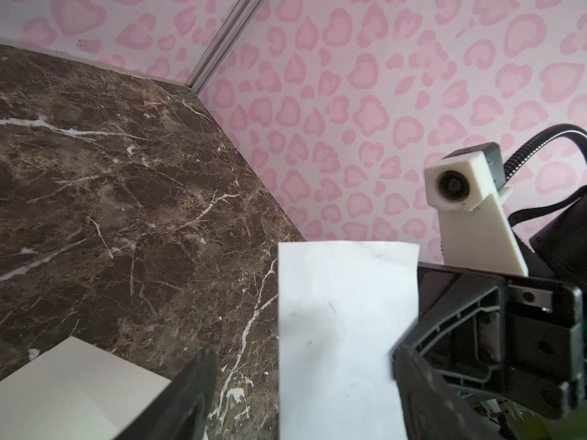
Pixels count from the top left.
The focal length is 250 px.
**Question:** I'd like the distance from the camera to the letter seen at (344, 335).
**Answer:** 0.112m

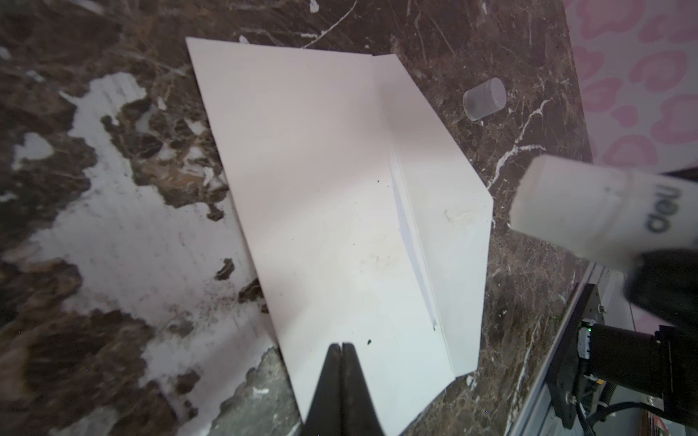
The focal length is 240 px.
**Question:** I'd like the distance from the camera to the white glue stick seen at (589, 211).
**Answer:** 0.062m

